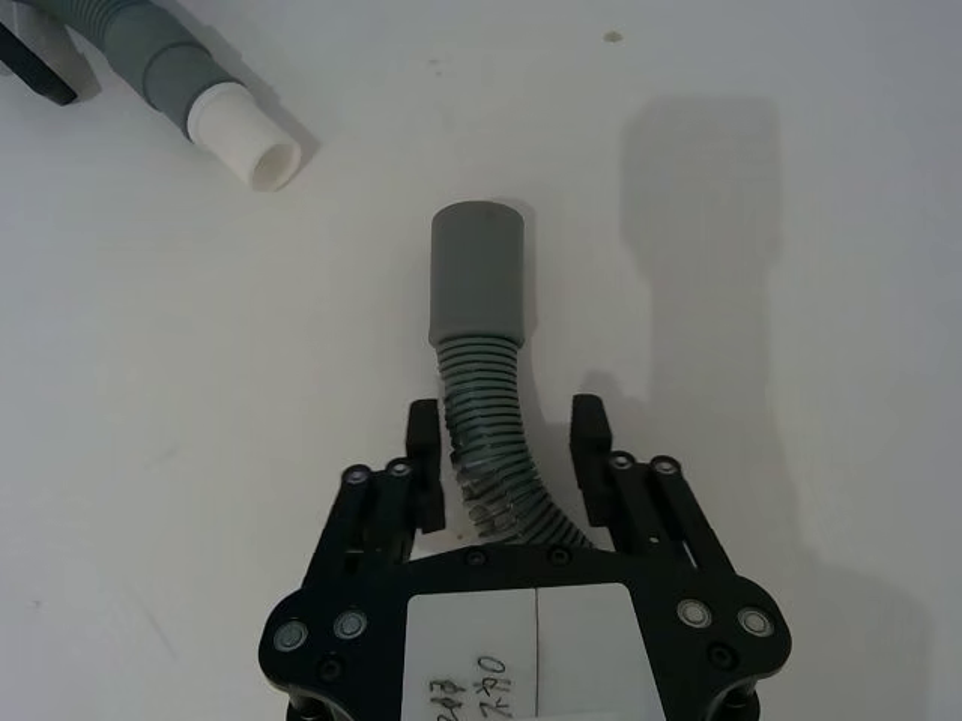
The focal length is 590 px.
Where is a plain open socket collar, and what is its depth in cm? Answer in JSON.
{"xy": [477, 277], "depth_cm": 17.4}
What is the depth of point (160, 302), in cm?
21.2
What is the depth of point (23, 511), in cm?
20.5
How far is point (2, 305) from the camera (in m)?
0.222
